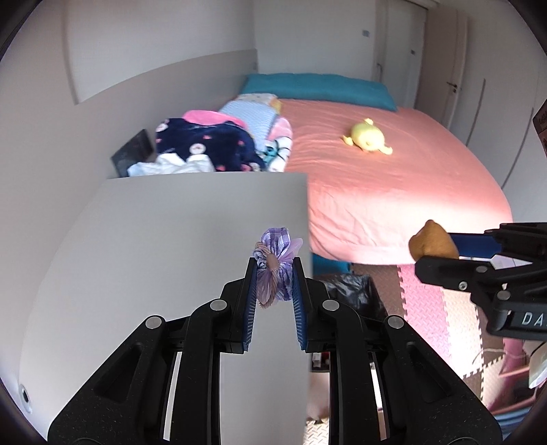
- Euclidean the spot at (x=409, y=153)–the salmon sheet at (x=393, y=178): 33.6 cm
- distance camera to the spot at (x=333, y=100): 154.7 cm
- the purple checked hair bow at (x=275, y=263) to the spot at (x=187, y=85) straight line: 95.7 cm
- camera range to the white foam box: no white foam box visible
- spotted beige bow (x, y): spotted beige bow not visible
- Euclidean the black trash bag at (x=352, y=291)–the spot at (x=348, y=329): 79.7 cm
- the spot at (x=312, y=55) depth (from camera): 203.1 cm
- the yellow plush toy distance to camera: 91.9 cm
